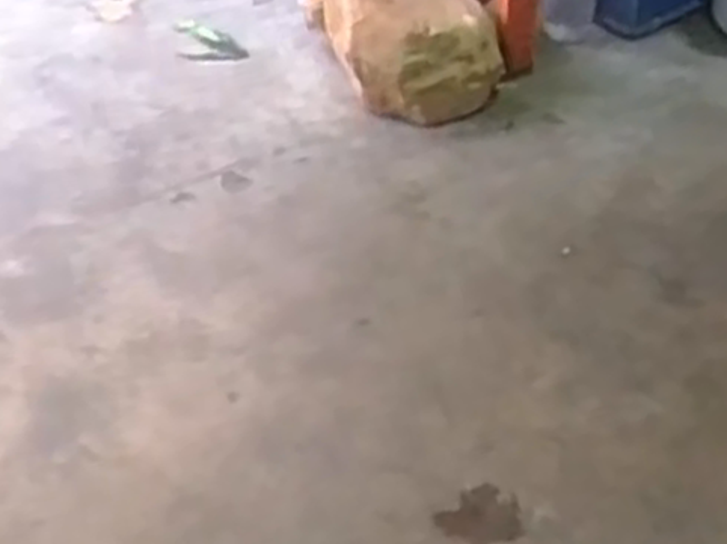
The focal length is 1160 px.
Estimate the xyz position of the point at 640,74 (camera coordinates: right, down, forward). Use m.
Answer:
(0.421, -0.301, 1.791)

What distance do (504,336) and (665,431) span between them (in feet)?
0.72

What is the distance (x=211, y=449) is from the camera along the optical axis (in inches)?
46.36

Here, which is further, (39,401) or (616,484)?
(39,401)

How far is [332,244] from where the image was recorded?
1.44 metres

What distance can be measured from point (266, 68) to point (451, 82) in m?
0.33

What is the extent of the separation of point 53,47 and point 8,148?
31.3 cm

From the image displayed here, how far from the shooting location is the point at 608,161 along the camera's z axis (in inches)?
62.40

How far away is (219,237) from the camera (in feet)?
4.81

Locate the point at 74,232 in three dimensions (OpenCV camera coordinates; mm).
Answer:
(-371, -50, 1482)

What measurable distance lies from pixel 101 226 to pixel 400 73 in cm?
45.9

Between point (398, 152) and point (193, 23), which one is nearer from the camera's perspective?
point (398, 152)

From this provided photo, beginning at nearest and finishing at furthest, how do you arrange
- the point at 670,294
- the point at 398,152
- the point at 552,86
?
1. the point at 670,294
2. the point at 398,152
3. the point at 552,86

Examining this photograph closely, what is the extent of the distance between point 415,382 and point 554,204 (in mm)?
372

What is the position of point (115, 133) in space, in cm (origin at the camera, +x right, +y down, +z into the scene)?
(-35.9, -20.0, 167.1)

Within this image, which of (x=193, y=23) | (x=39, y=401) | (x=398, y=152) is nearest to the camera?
(x=39, y=401)

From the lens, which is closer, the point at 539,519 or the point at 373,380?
the point at 539,519

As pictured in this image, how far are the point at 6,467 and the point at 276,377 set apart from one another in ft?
0.98

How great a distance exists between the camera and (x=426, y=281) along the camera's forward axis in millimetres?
1380

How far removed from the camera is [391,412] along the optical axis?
48.33 inches

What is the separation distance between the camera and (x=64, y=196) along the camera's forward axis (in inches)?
60.69

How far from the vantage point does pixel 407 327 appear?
132.5cm

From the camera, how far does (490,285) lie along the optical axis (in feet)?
4.52
